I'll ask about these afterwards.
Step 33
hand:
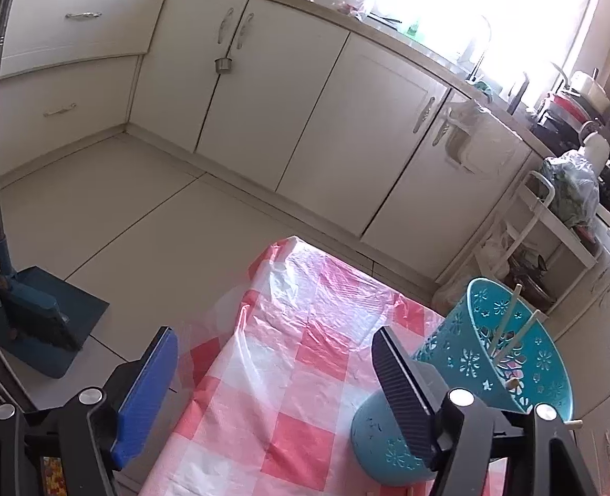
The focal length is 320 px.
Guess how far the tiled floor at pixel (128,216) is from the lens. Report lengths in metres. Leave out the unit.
0.894
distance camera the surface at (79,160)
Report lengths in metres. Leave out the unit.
0.958
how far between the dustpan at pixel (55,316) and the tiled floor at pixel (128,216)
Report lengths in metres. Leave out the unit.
0.592
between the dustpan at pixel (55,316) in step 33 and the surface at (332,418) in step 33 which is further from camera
dustpan at pixel (55,316) in step 33
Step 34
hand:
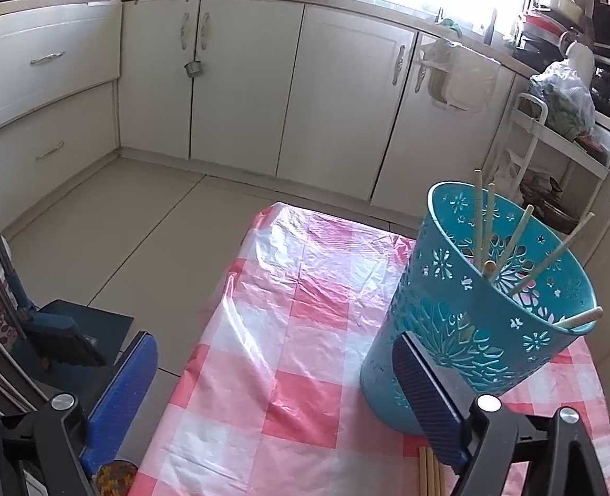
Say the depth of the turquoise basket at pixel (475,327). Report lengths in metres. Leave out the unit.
0.135
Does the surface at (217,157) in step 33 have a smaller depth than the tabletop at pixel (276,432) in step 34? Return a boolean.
False
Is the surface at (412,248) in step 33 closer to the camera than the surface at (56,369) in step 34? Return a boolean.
False
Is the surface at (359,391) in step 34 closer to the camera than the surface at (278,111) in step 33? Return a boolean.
True
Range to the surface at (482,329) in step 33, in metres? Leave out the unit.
0.241
